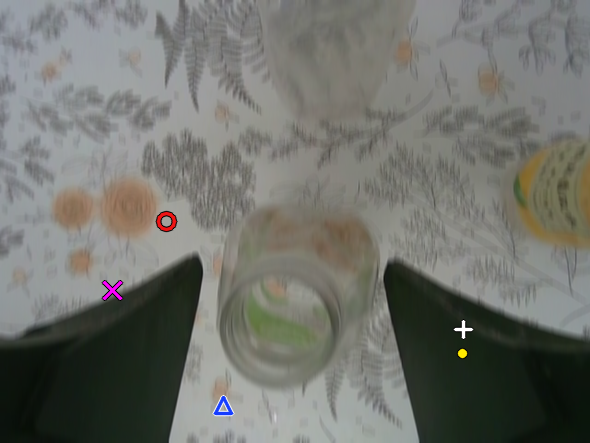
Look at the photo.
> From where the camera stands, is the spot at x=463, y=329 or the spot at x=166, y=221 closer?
Going with the spot at x=463, y=329.
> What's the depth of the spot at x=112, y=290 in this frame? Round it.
It's roughly 26 cm from the lens.
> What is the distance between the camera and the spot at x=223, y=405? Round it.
Close to 25 cm.
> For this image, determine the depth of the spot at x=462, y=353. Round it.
The depth is 8 cm.
